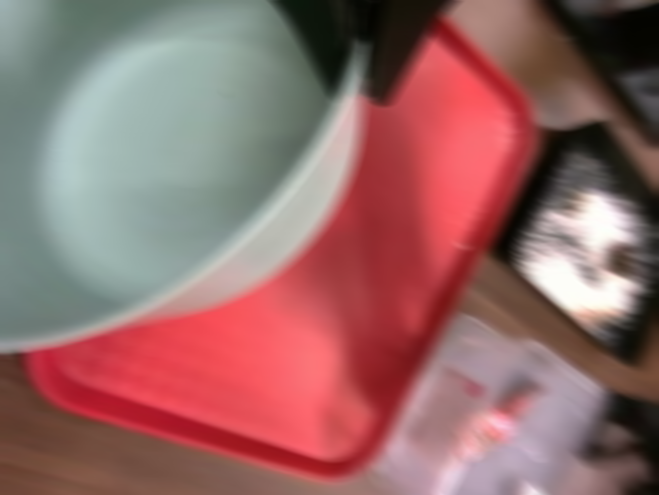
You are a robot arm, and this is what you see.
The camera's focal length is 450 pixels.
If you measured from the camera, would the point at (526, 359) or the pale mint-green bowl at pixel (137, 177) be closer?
The pale mint-green bowl at pixel (137, 177)
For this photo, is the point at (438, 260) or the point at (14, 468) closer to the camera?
The point at (14, 468)
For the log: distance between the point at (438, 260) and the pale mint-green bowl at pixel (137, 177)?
323 mm
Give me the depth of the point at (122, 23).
146 mm
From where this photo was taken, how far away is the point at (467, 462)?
468 mm
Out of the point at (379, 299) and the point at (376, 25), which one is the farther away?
The point at (379, 299)
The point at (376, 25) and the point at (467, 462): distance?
503 mm
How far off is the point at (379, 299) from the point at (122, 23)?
305 mm
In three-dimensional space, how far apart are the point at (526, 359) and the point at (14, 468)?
467 mm
